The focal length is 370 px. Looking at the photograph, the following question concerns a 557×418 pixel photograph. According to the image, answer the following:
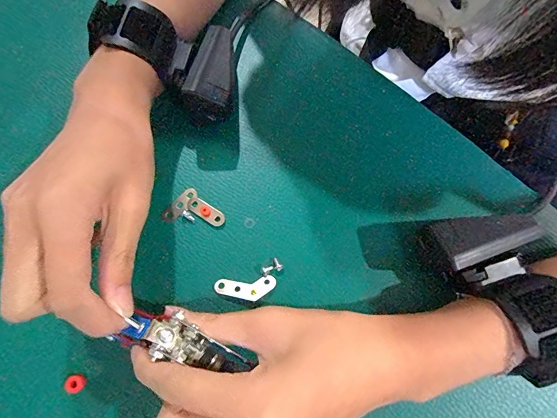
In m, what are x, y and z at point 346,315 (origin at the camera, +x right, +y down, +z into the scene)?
(0.036, 0.056, 0.194)

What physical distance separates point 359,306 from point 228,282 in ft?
0.28

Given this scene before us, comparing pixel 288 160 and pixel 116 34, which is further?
pixel 288 160

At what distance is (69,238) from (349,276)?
0.17m

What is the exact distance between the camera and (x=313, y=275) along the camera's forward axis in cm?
24.9

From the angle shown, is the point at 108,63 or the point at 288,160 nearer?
the point at 108,63

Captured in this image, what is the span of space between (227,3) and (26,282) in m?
0.25

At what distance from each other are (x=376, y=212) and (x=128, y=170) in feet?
0.55

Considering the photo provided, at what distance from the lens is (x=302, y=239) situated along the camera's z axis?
0.26 meters

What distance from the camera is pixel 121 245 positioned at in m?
0.19

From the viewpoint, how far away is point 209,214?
254 mm

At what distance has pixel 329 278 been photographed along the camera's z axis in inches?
9.78

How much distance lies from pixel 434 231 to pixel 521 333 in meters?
0.09

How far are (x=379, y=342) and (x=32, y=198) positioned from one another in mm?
176

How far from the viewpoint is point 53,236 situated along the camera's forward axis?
16.0 cm

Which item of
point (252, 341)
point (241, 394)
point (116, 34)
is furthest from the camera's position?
point (116, 34)

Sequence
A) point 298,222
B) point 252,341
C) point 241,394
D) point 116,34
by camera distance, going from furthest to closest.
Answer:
point 298,222, point 116,34, point 252,341, point 241,394

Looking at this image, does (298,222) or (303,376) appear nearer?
(303,376)

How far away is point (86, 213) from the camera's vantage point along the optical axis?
16.7 centimetres

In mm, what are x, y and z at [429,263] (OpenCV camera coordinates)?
(99, 36, 242)

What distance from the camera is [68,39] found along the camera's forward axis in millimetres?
883

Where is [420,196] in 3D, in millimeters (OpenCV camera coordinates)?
(104, -9, 270)

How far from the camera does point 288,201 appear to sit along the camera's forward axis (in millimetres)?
269
